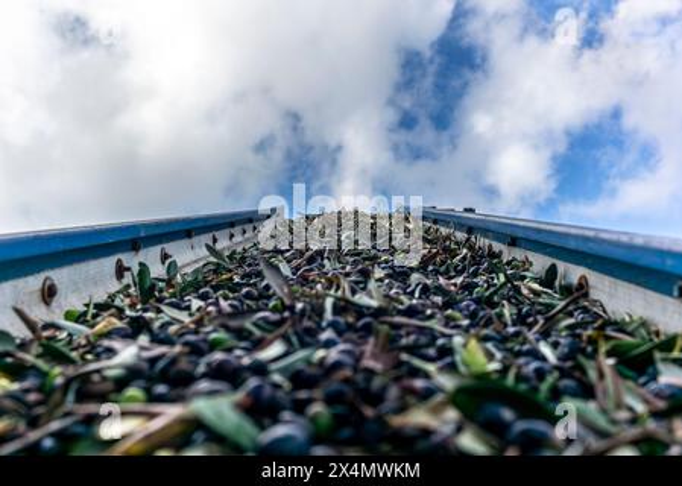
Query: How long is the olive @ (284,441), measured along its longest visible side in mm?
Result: around 19 millimetres
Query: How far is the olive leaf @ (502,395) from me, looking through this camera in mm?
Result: around 368 millimetres
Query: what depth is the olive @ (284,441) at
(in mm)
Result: around 348 millimetres
